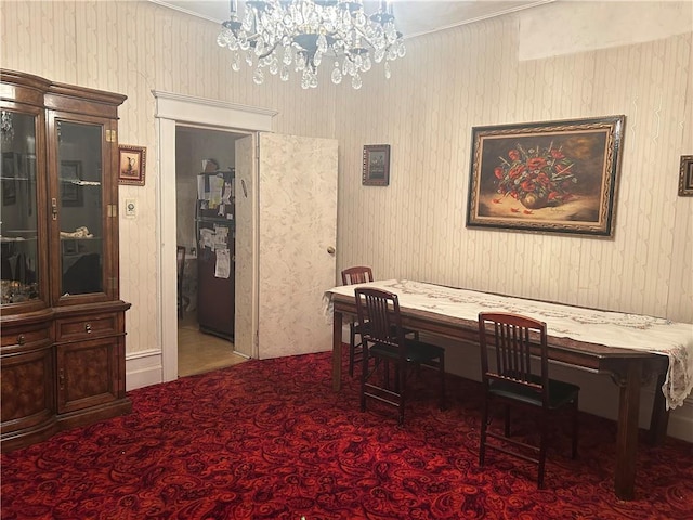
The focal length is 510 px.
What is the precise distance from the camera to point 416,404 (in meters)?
3.79

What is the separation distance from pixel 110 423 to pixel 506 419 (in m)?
2.56

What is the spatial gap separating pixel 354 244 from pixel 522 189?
1876mm

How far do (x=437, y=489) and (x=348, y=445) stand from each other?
0.66m

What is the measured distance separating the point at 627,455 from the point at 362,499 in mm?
1365

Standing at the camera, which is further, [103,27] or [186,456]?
[103,27]

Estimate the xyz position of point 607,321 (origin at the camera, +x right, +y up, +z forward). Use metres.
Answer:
(1.60, -0.37, 3.10)

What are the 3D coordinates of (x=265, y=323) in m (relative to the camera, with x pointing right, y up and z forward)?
(-0.76, -0.60, 4.77)

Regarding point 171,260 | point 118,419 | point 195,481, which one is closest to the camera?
point 195,481

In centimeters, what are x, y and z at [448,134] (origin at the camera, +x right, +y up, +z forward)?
(88, 108, 437)

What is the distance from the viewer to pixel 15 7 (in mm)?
3260

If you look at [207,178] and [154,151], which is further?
[207,178]

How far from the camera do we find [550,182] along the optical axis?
148 inches

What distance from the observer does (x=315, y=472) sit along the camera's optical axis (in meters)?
2.79

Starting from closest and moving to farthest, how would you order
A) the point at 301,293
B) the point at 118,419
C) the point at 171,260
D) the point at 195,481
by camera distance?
the point at 195,481 → the point at 118,419 → the point at 171,260 → the point at 301,293

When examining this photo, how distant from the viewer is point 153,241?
404 cm

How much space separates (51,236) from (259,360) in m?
2.23

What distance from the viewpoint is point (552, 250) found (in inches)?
150

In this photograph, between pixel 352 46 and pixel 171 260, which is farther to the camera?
pixel 171 260

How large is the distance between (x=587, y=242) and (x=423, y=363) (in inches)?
57.4

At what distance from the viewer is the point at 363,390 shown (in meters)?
3.59

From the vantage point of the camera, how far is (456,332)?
316cm

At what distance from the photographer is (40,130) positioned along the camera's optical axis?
9.84ft
